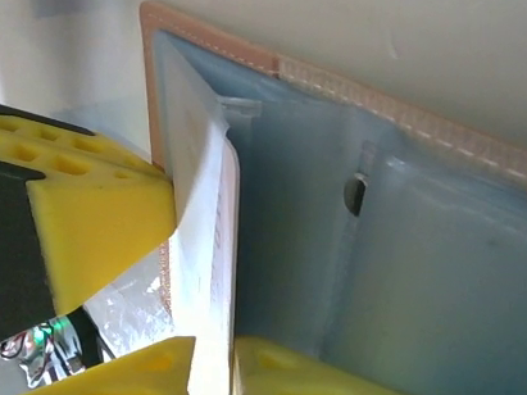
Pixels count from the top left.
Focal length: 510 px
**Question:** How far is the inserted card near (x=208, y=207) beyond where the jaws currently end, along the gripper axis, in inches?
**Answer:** Approximately 1.0 inches

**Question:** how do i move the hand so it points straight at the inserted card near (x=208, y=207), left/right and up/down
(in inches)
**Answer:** 0.1 inches left / 0.7 inches up

